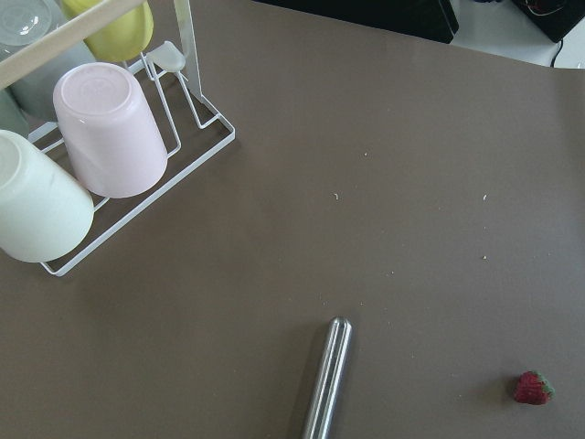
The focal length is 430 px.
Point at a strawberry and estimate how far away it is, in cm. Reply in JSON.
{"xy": [535, 390], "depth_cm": 41.4}
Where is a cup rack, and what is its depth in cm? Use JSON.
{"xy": [187, 31], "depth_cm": 37.0}
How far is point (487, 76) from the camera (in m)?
0.542
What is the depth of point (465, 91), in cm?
53.0
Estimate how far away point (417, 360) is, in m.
0.430
